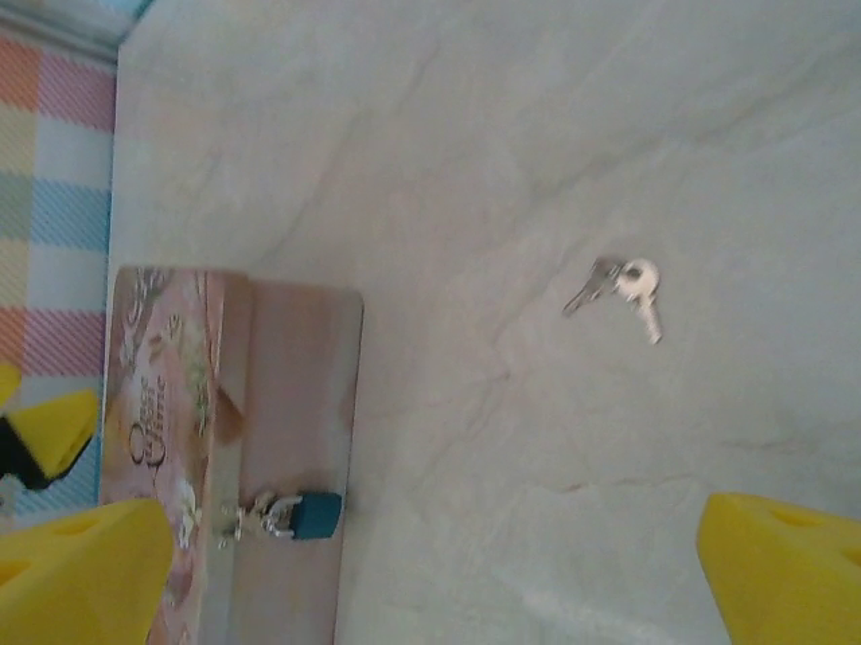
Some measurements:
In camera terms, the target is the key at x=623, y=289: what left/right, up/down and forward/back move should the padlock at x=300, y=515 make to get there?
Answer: 14.2 centimeters to the right, 11.5 centimeters up, 8.1 centimeters back
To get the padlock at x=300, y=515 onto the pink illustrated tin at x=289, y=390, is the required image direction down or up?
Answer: up
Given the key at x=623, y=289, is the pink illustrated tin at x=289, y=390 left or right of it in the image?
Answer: left
